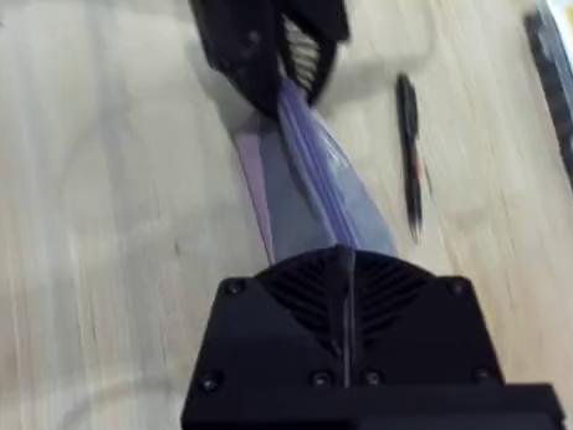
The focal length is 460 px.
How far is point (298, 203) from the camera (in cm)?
28.6
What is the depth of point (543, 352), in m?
0.382
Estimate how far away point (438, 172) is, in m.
0.394
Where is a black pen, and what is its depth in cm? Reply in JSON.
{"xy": [407, 95], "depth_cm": 39.2}
